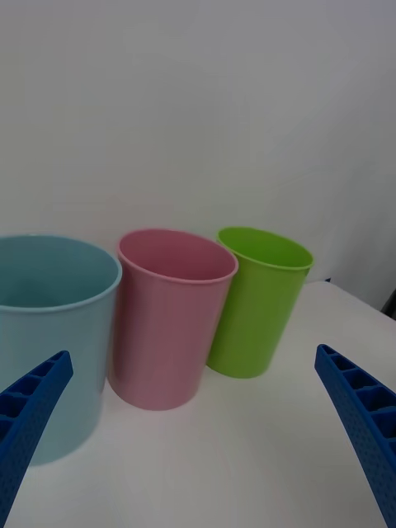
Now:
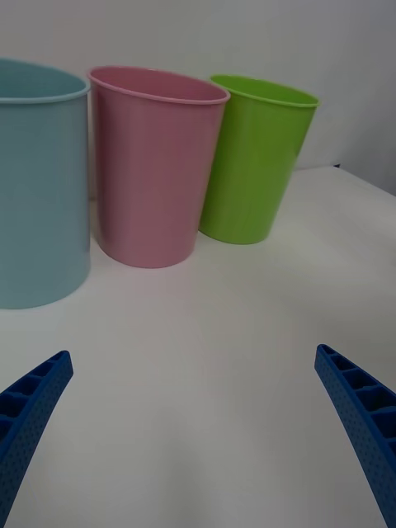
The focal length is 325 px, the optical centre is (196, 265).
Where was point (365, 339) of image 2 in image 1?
[370, 499]
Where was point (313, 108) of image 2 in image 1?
[308, 269]
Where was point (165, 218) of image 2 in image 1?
[176, 368]
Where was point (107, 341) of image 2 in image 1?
[117, 505]
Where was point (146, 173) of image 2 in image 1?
[162, 334]
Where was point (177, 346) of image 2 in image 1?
[185, 512]
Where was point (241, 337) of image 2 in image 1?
[247, 498]
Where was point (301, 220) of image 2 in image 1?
[299, 346]
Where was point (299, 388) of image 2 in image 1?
out of view
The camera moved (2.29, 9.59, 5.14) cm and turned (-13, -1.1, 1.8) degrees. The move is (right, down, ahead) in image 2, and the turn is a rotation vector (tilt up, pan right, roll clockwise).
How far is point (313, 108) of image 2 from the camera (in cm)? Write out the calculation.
Match in image 1: (308, 269)
Lens distortion: small
Corrected for the turn = (308, 269) rotated by (13, 1.1, -1.8) degrees = (317, 190)
Shift in y = 190 − 108 = 82 px
Pixels from centre = 190 − 265 = -75 px
Depth = (focal length × move down − pixels from centre × move ahead) / shift = (325 × 9.59 − (-75) × 5.14) / 82 = (3116.75 − (-385.5)) / 82 = 3502.25 / 82 = 42.7 cm
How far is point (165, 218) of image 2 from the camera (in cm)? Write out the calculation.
Match in image 1: (176, 368)
Lens distortion: small
Corrected for the turn = (176, 368) rotated by (13, 1.1, -1.8) degrees = (185, 291)
Shift in y = 291 − 218 = 73 px
Pixels from centre = 291 − 265 = 26 px
Depth = (focal length × move down − pixels from centre × move ahead) / shift = (325 × 9.59 − 26 × 5.14) / 73 = (3116.75 − 133.64) / 73 = 2983.11 / 73 = 40.9 cm
